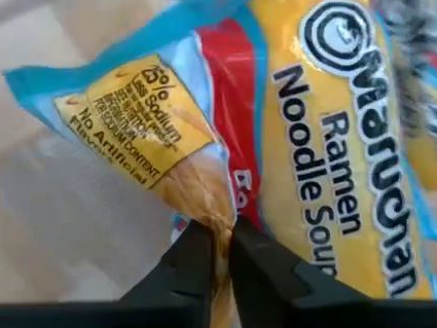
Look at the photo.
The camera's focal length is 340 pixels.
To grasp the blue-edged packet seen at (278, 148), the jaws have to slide right.
